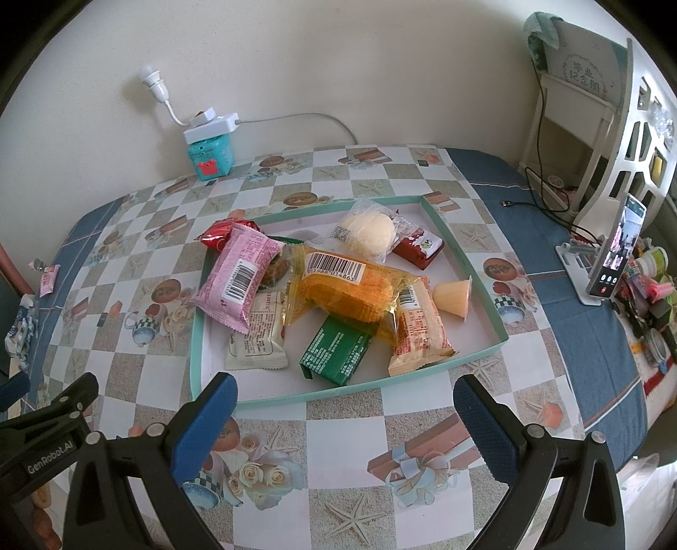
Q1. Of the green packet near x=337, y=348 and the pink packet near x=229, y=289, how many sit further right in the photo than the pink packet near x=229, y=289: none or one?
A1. One

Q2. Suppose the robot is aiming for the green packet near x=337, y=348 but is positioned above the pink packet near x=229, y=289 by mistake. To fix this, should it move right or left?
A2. Right

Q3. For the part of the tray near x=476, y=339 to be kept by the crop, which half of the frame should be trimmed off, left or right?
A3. Left

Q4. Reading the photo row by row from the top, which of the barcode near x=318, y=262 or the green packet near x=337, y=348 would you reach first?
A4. The barcode

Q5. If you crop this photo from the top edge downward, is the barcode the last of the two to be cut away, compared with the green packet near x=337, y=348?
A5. No

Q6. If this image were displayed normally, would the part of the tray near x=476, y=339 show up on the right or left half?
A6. Right

